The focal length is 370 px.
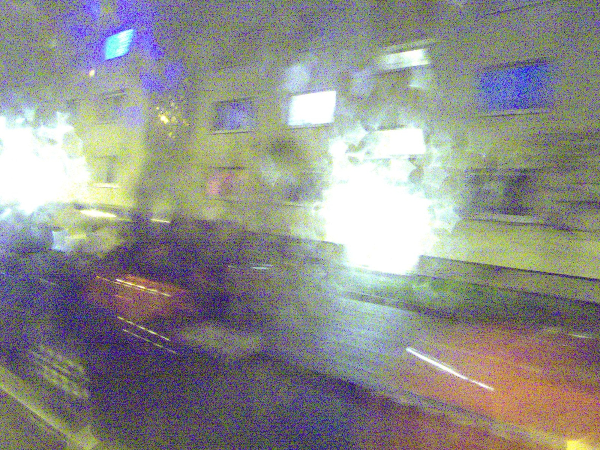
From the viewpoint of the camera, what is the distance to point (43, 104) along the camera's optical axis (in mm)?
21062

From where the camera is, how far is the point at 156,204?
15636mm

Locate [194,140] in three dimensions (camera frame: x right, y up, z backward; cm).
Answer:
(-482, 374, -1692)

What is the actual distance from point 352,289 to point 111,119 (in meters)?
14.3

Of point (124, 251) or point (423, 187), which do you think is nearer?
point (124, 251)

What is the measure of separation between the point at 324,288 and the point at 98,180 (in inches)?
549

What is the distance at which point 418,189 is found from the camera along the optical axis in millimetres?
11283

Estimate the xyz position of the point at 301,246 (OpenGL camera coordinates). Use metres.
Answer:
(0.06, -0.74, -12.89)

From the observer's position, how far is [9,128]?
2264 centimetres

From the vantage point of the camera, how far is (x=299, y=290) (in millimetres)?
7759

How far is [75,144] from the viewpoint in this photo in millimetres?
17972

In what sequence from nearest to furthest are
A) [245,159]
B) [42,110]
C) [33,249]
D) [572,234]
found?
[33,249] < [572,234] < [245,159] < [42,110]

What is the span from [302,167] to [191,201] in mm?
6129

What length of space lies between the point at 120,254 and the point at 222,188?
35.7 feet

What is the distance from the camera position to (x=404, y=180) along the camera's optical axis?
11.9 metres

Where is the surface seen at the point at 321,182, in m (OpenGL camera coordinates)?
(0.75, 1.45, -13.13)

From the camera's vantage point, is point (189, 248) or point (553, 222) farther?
point (553, 222)

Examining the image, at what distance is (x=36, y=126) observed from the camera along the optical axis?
68.6 feet

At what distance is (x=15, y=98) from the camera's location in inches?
880

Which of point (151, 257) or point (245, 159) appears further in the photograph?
point (245, 159)

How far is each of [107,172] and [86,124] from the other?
2.47 meters

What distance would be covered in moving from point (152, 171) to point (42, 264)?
534 inches

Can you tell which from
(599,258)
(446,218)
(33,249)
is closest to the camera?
(33,249)
